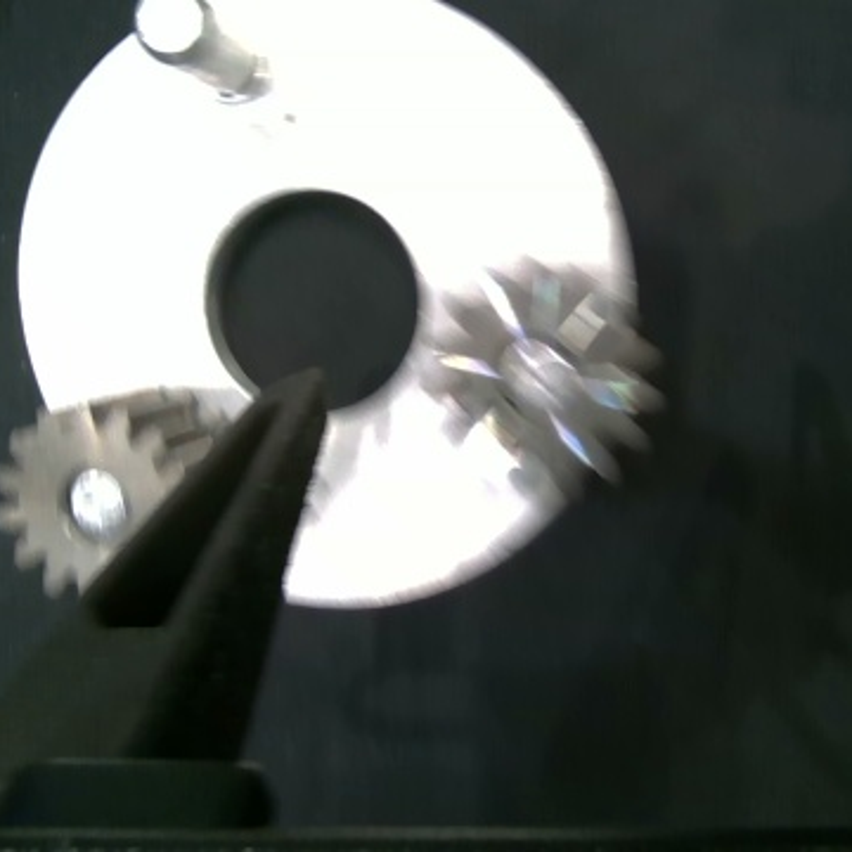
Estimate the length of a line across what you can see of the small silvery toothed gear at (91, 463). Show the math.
Physical size ≈ 4.1 cm
Endpoints: (14, 549), (157, 391)
Size in the image = √((157 - 14)² + (549 - 391)²) = 213 px
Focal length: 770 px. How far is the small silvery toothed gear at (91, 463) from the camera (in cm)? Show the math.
Depth = focal length × physical size / size in the image = 770 × 4.1 / 213 = 14.8 cm
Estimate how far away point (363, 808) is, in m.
0.199
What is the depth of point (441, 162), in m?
0.164
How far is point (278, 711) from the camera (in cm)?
19.5
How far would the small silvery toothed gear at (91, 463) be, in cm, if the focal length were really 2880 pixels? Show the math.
Depth = focal length × physical size / size in the image = 2880 × 4.1 / 213 = 55.4 cm
